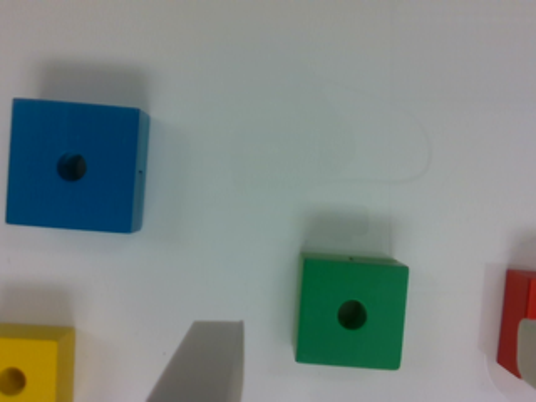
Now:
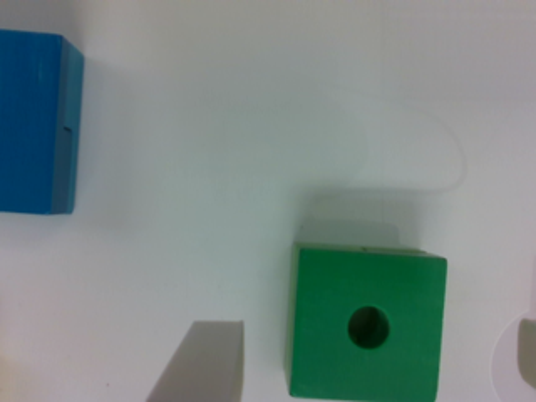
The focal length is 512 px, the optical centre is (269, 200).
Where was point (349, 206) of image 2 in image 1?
[341, 226]
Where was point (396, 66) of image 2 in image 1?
[377, 123]
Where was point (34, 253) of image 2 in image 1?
[113, 258]
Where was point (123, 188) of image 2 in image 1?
[176, 212]
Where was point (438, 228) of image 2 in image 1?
[407, 243]
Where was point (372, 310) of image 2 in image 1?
[356, 303]
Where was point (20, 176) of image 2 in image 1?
[110, 207]
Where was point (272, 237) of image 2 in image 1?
[284, 248]
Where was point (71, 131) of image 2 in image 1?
[142, 172]
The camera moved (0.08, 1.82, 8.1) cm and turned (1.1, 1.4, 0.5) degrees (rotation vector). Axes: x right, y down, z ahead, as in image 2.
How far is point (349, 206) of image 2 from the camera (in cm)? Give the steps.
In image 1: (341, 226)
Lens distortion: small
Corrected for the turn = (341, 226) rotated by (-1.1, -1.4, -0.5) degrees = (329, 235)
Disparity in y = 235 - 206 = 29 px
Pixels from centre = 235 - 200 = 35 px
Depth = (focal length * move down - pixels from centre * move ahead) / disparity = (512 * 1.82 - 35 * 8.1) / 29 = (931.84 - 283.5) / 29 = 648.34 / 29 = 22.4 cm
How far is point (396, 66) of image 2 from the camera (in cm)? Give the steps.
In image 1: (377, 123)
Lens distortion: small
Corrected for the turn = (377, 123) rotated by (-1.1, -1.4, -0.5) degrees = (363, 132)
Disparity in y = 132 - 66 = 66 px
Pixels from centre = 132 - 200 = -68 px
Depth = (focal length * move down - pixels from centre * move ahead) / disparity = (512 * 1.82 - (-68) * 8.1) / 66 = (931.84 - (-550.8)) / 66 = 1482.64 / 66 = 22.5 cm
